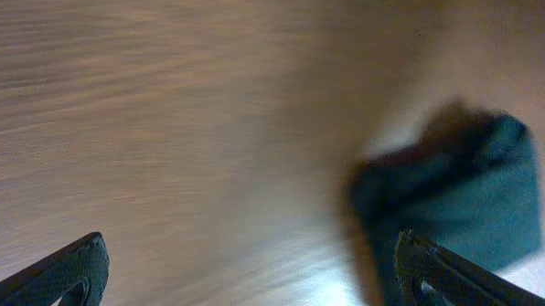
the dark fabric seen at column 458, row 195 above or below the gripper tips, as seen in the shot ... above
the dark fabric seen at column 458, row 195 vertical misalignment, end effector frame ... down by 7.1 cm
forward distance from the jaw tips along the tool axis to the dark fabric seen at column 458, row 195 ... 12.3 cm
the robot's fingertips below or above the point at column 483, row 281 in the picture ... above
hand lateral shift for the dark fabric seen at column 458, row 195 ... right by 16.5 cm
